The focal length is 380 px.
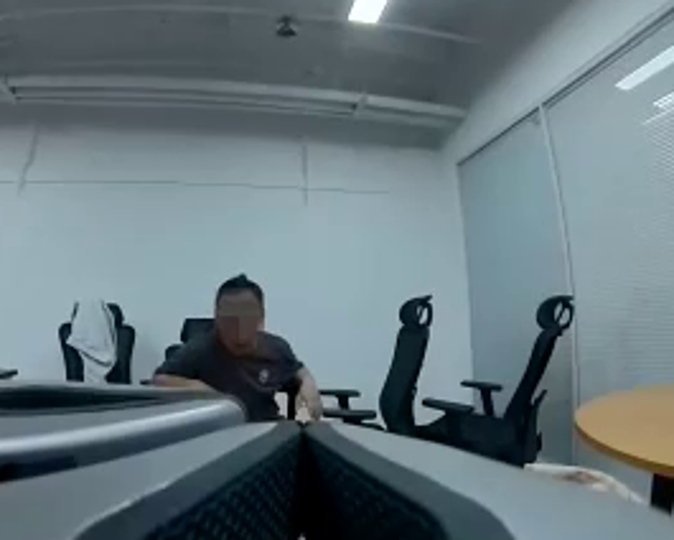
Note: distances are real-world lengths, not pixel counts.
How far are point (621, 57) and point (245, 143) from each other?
108.42 inches

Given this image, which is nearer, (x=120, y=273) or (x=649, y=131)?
(x=649, y=131)

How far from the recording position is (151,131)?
2930 mm

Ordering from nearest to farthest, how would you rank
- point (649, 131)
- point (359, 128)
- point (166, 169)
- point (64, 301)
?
point (649, 131) → point (64, 301) → point (166, 169) → point (359, 128)

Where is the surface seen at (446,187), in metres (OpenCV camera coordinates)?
(1.007, -0.747, 3.401)

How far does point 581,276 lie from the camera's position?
6.616ft

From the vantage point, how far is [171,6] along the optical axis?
197.5 centimetres

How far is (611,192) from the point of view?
5.845ft

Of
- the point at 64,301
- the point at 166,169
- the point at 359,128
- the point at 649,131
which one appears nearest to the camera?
the point at 649,131

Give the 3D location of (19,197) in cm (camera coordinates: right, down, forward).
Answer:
(-264.4, -56.5, 256.4)

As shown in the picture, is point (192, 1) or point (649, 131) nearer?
point (649, 131)

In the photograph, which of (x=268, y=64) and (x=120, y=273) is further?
(x=268, y=64)

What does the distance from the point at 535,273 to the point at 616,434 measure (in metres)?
1.76

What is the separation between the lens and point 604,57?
1680mm

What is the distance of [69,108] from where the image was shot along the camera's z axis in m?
2.78

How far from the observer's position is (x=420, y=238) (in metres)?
3.28

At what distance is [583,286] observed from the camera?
2.00 meters

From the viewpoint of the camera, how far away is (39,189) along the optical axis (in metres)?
2.62

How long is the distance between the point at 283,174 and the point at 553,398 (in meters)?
2.59

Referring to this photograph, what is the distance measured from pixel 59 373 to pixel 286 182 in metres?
2.36

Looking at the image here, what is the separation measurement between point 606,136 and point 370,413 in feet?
6.11

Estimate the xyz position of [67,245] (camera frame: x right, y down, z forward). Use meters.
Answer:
(-2.126, -0.162, 2.620)

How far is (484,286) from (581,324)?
3.205 feet
